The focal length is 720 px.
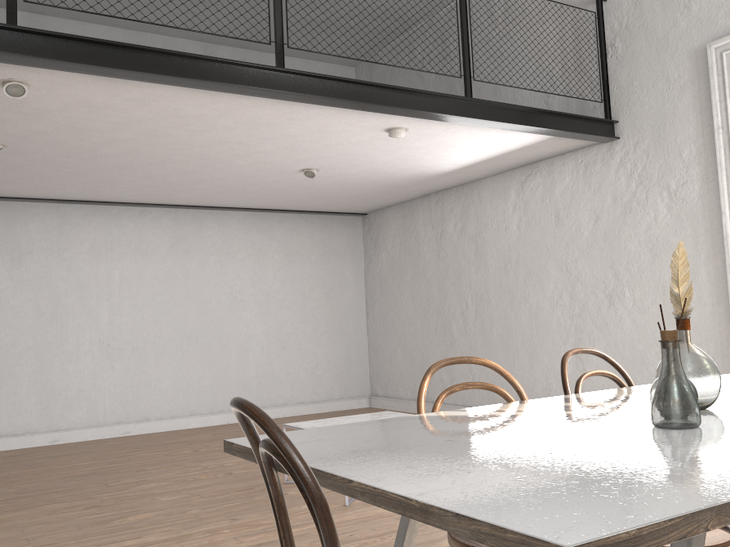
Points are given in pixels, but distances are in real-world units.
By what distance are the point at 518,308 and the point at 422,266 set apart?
1625 millimetres

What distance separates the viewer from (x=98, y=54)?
3831 mm

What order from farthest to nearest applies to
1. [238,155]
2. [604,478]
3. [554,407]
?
[238,155], [554,407], [604,478]

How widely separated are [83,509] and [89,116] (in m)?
2.46

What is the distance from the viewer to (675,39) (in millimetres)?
5413

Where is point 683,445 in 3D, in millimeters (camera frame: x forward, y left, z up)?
(1361, -602, -324)

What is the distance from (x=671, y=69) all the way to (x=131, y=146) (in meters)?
4.13

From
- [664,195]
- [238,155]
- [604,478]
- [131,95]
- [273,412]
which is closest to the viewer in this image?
[604,478]

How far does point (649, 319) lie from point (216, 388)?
4.78m

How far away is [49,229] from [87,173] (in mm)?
1507

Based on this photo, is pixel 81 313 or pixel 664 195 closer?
pixel 664 195

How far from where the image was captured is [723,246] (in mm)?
5091

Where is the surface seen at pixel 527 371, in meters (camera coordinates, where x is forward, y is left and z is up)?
(6.80, -1.53, -0.92)

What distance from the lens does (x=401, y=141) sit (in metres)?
5.68

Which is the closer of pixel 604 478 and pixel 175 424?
pixel 604 478

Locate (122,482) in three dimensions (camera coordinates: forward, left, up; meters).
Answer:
(5.21, 1.73, -1.49)

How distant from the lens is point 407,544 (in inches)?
68.9

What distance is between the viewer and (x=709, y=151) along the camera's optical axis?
518cm

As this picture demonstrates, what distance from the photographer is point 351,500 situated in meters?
4.27

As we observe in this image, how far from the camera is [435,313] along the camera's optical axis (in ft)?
26.4

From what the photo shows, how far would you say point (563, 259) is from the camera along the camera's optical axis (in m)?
6.41

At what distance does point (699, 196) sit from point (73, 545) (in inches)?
183
